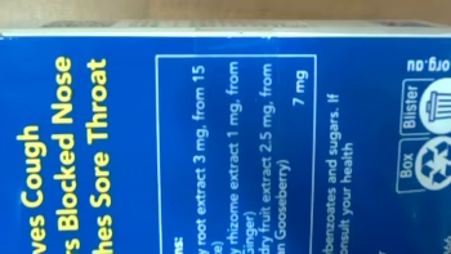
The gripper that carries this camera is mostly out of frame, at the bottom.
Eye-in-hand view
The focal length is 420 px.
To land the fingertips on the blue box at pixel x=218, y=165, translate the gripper 0 centimetres to the left, 3 centimetres up and 2 centimetres back.
